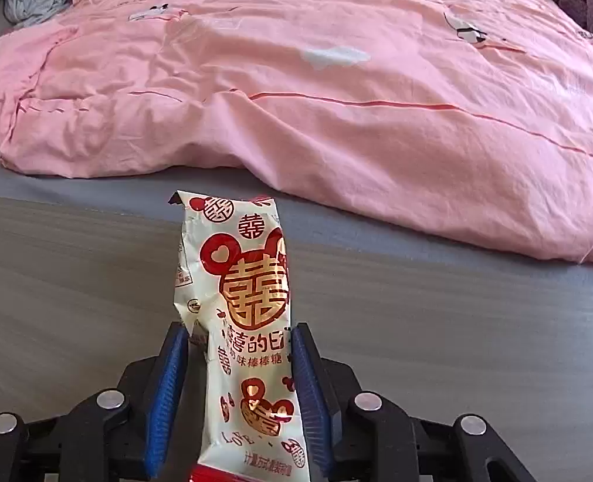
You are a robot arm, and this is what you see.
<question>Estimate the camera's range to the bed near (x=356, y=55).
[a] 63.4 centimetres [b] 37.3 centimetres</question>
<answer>b</answer>
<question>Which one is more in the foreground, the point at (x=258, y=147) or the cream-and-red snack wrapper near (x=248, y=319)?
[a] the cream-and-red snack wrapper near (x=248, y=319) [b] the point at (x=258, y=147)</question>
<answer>a</answer>
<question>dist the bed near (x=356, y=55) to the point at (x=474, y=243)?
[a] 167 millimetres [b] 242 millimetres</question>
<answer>b</answer>
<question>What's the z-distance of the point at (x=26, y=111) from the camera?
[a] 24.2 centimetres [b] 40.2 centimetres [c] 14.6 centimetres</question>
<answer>b</answer>
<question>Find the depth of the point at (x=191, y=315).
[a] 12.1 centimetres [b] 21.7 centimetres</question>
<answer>a</answer>
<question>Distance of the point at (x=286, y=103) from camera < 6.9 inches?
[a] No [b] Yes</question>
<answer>a</answer>
